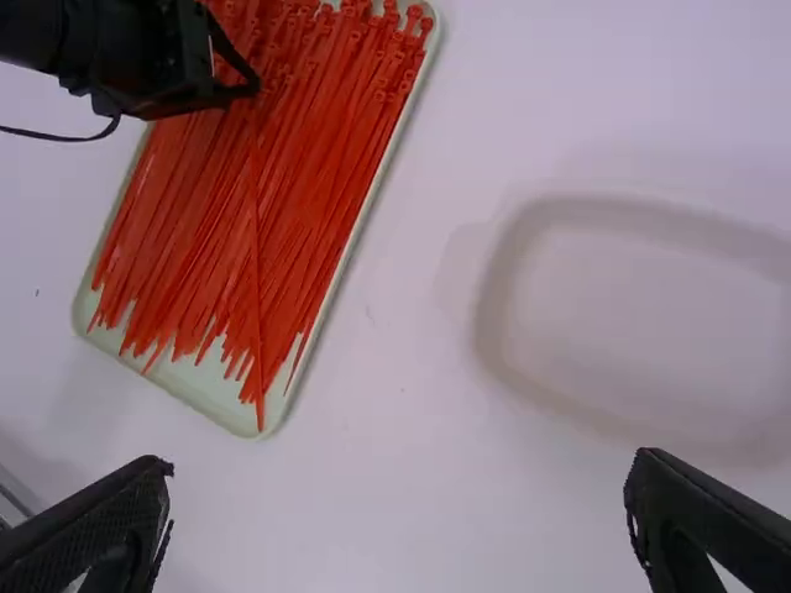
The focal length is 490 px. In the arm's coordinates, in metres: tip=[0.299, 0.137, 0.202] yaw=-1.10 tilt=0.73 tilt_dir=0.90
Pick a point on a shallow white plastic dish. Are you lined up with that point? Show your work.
Shallow white plastic dish: pixel (202, 388)
Spot straight below the gripper: (532, 423)
Offset right in the image ≈ -0.267 m
Offset up in the image ≈ 0.027 m
Image right, in the arm's axes = (cos(yaw), sin(yaw)) = (cos(-1.10), sin(-1.10)) = (0.454, -0.891)
Image up, in the arm's axes = (-sin(yaw), cos(yaw)) = (0.891, 0.454)
Move = offset right × image right + offset up × image up = -0.267 × (0.454, -0.891) + 0.027 × (0.891, 0.454) = (-0.097, 0.250) m
Target = tip + move = (0.299, 0.137) + (-0.097, 0.250) = (0.202, 0.387) m
Length of the move = √((-0.097)² + 0.250²) = 0.268 m
Lined up (within 0.02 m)? 0.268 ≥ 0.02, so no
